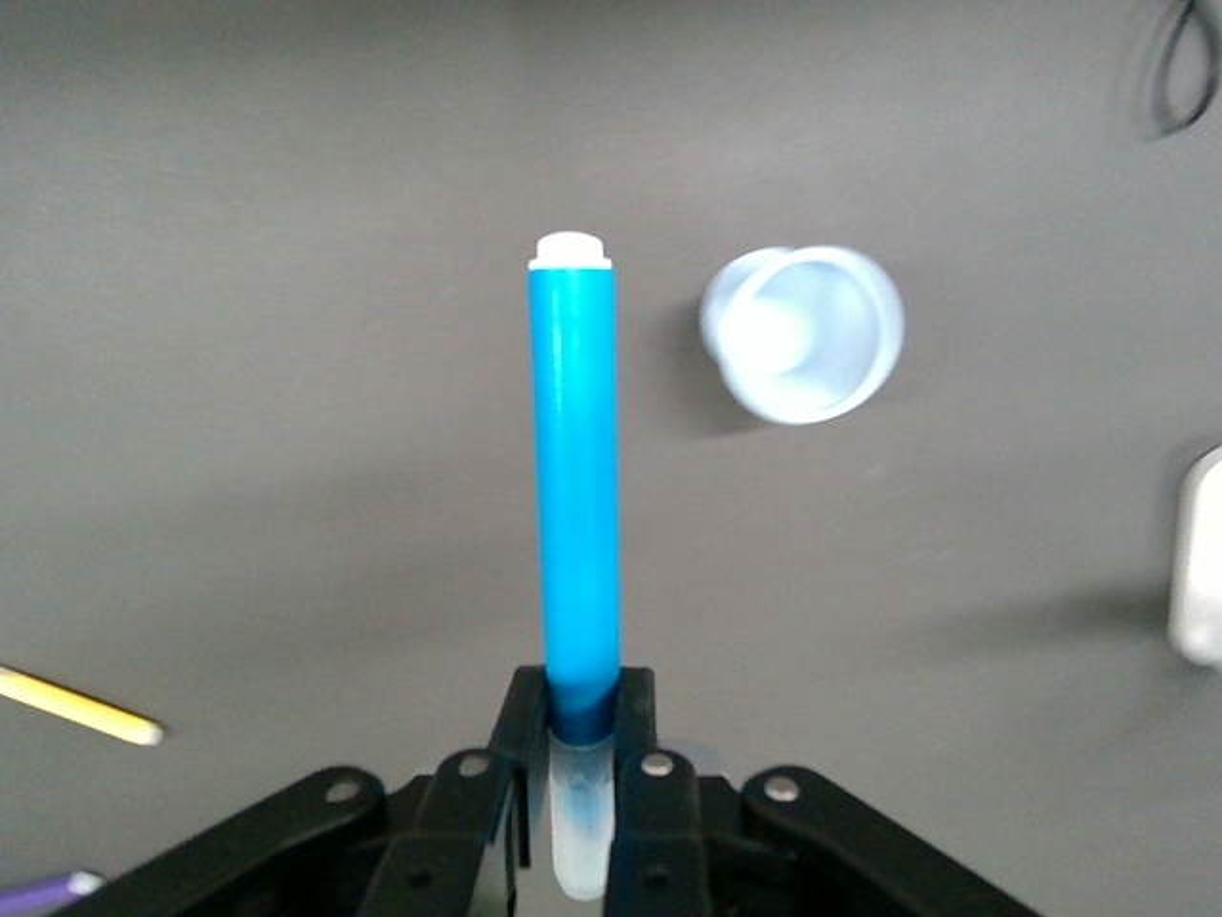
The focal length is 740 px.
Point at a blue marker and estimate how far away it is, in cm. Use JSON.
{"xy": [569, 272], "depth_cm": 12.9}
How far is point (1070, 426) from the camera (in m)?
0.512
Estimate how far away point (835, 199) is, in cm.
46.0
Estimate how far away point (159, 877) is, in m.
0.092
